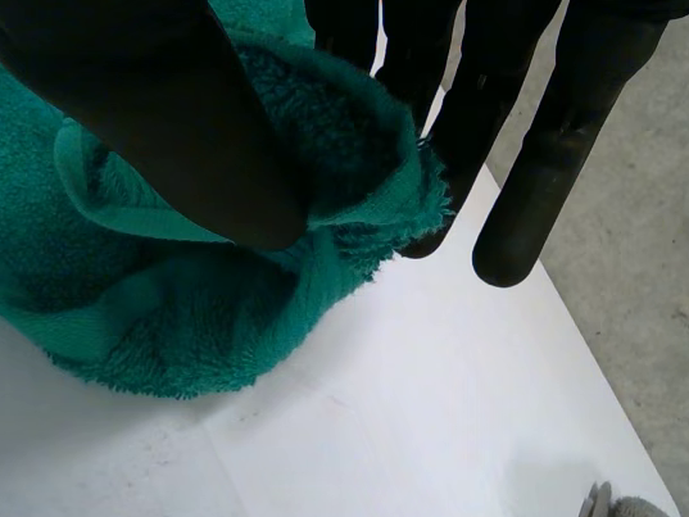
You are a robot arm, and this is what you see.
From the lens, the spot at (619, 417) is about 57.6 cm away.
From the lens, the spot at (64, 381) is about 15.4 cm away.
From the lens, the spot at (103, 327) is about 15.6 cm away.
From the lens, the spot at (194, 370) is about 16.6 cm away.
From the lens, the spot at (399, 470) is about 24.5 cm away.
